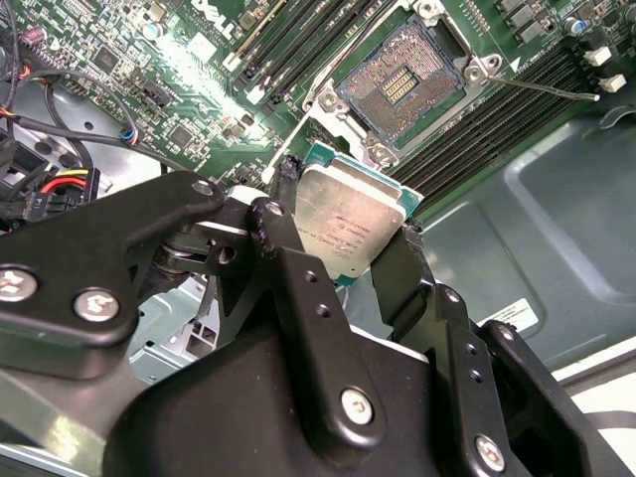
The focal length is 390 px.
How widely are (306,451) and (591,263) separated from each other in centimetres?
18.0

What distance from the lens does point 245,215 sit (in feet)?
0.380

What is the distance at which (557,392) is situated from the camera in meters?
0.096

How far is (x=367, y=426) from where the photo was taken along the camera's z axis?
6.1 cm

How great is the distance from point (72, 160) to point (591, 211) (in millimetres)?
303

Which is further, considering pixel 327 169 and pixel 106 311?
pixel 327 169

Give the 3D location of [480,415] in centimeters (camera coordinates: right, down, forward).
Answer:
(3.2, 3.5, 7.6)

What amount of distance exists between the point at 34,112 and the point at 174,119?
8.5 centimetres

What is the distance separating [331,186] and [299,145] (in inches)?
5.08

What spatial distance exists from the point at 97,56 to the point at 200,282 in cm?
14.6

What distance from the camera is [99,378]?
0.200 feet

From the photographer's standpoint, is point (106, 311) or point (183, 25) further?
point (183, 25)

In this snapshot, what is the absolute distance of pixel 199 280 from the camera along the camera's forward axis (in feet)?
0.786

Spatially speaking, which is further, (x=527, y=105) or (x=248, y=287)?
(x=527, y=105)

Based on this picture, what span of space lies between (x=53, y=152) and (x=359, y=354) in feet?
0.817

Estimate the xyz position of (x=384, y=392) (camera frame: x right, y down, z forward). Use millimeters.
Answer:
(13, 31, 79)

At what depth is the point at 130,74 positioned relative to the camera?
0.233m

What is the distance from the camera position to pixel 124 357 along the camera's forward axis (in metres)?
0.065

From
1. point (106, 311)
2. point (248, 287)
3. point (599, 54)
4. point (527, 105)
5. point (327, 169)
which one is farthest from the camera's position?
point (527, 105)

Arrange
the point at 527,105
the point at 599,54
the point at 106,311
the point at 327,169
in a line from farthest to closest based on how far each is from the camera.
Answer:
the point at 527,105 → the point at 599,54 → the point at 327,169 → the point at 106,311

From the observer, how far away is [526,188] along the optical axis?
242 millimetres

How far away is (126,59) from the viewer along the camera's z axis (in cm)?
22.9

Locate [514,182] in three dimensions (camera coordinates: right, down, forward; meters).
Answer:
(0.127, -0.035, 0.252)
